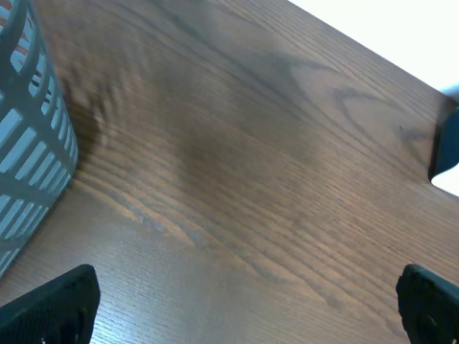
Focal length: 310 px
Do we move right or left to line up with the grey slatted basket located at column 6, row 135?
Answer:
Left
How much do I need to move up or down, in my own frame, to center the gripper on the grey slatted basket located at column 6, row 135?
Answer:
Up: 0.011 metres
How far does the hand have to reach forward to get level with the grey slatted basket located at column 6, row 135?
Answer:
0.105 metres
